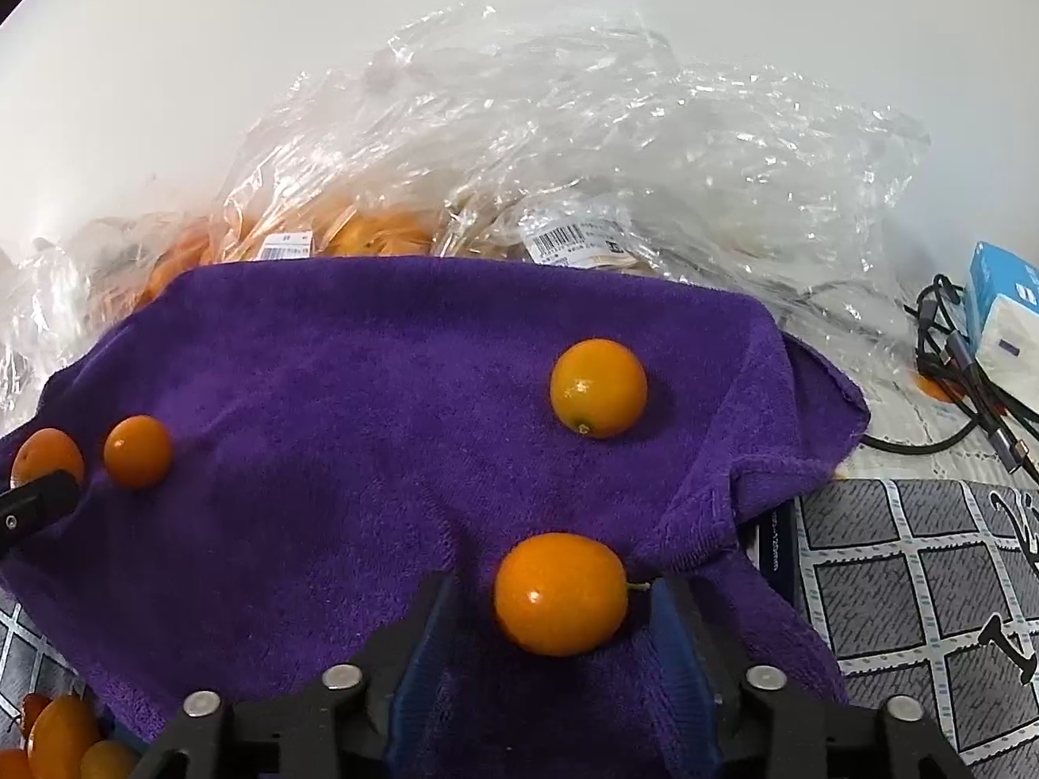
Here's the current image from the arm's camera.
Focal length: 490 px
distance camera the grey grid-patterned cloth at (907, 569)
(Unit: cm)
13.1 centimetres
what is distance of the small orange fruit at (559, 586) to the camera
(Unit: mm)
108 millimetres
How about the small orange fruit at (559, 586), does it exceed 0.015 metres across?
yep
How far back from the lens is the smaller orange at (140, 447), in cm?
14.4 centimetres
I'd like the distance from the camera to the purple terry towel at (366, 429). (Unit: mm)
175 millimetres
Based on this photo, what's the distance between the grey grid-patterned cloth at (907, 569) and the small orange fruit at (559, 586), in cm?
12.1 centimetres
